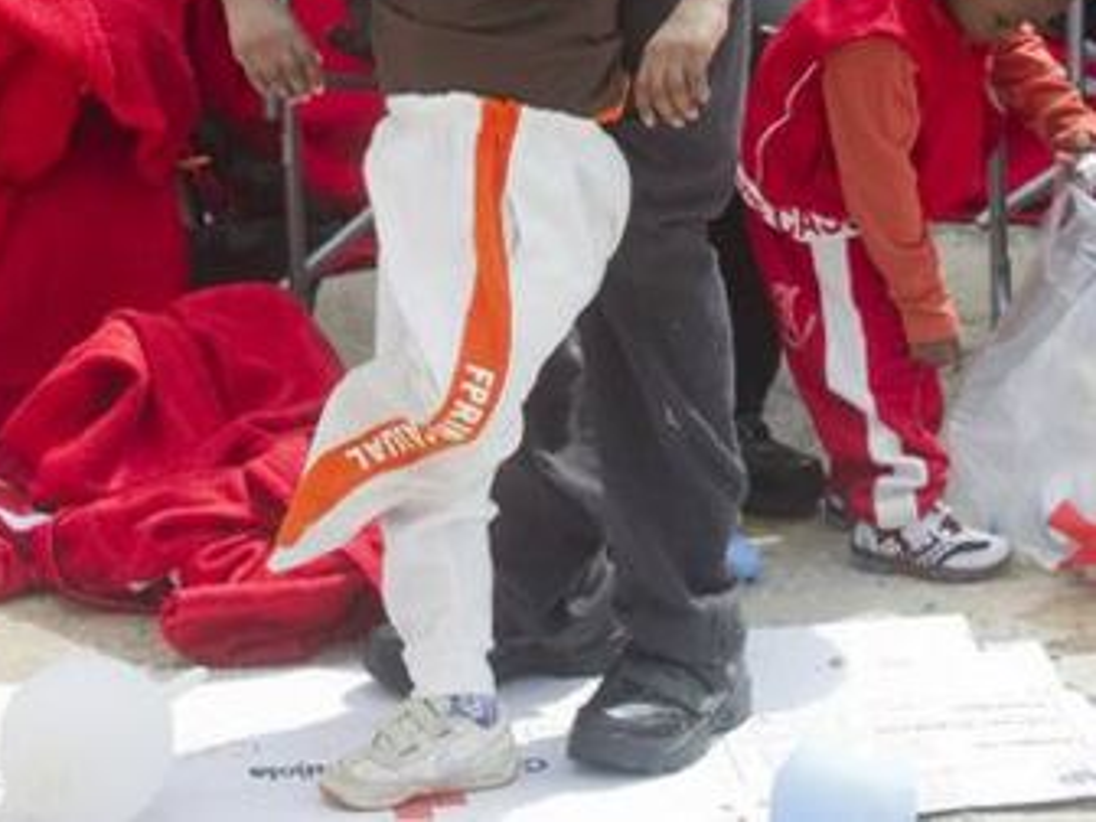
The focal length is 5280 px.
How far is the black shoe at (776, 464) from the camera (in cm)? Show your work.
Opposite edges: (761, 418), (761, 520)
Real size across the view ≈ 11.8 cm
Apparent size = 520 − 418 = 102 px
Depth = focal length × real size / apparent size = 5280 × 11.8 / 102 = 610.8 cm
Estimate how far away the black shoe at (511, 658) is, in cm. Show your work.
Opposite edges: (363, 659), (616, 653)
Real size across the view ≈ 25.7 cm
Apparent size = √((616 − 363)² + (659 − 653)²) = 253 px
Depth = focal length × real size / apparent size = 5280 × 25.7 / 253 = 536.3 cm
